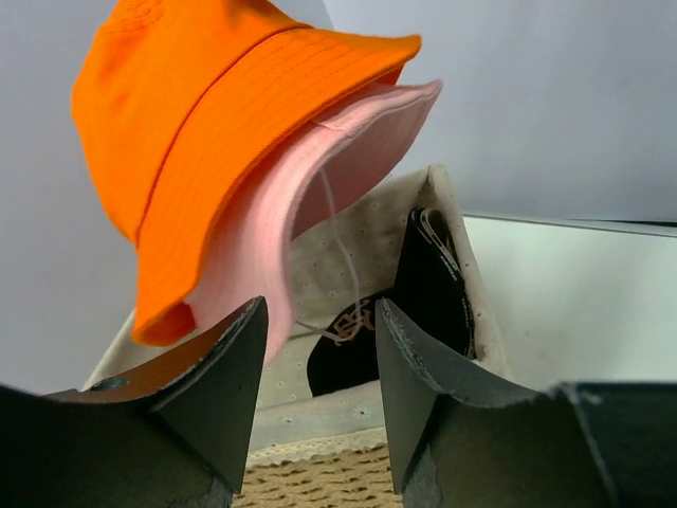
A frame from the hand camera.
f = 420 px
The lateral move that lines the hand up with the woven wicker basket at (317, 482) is 9 mm left.
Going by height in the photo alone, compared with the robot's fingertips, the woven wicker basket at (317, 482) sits lower.
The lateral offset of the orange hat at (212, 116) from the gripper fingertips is 48 mm left.
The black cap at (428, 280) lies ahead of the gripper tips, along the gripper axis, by 96 mm.
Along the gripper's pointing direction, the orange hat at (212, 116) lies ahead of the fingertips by 72 mm.
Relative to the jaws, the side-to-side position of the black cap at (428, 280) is 70 mm right.
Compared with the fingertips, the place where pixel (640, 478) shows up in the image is lower.
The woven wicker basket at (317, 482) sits 309 mm from the camera.
